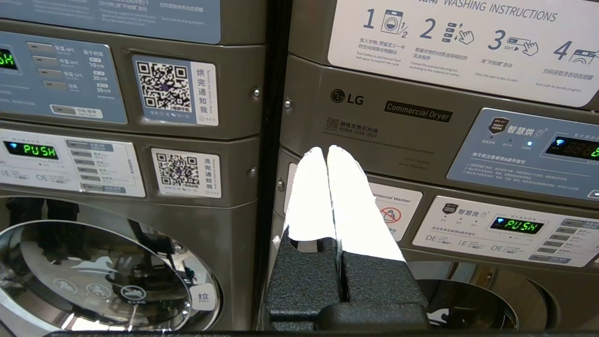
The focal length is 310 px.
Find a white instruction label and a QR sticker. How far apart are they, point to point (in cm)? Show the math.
White instruction label: pixel (188, 170), depth ≈ 46.3 cm
QR sticker: pixel (163, 77), depth ≈ 37.5 cm
Gap across the image ≈ 11.4 cm
Depth gap = 46.3 - 37.5 = 8.8 cm
Total distance = √(gap across the image² + depth gap²) = √(11.4² + 8.8²) = 14.4 cm
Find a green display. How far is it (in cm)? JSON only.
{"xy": [19, 149], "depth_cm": 43.7}
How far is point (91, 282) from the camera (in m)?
0.665
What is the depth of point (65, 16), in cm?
32.8
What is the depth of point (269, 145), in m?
0.484
